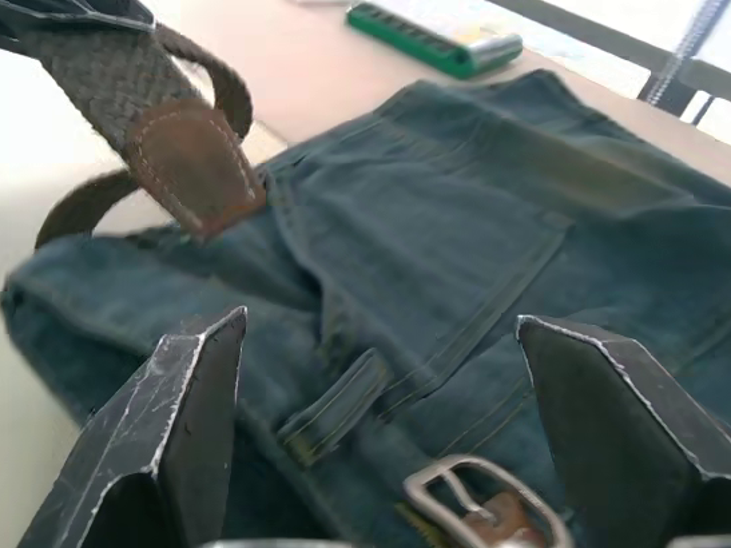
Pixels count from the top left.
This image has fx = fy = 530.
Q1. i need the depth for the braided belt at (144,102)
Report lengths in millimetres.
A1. ~155 mm.

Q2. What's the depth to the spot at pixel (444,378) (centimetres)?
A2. ~20.0 cm.

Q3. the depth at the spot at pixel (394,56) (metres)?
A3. ~0.480 m.

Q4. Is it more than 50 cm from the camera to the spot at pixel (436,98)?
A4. No.

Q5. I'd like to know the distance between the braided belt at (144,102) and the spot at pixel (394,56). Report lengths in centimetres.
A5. ~36.9 cm.

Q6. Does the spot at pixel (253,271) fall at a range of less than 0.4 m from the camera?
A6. Yes.

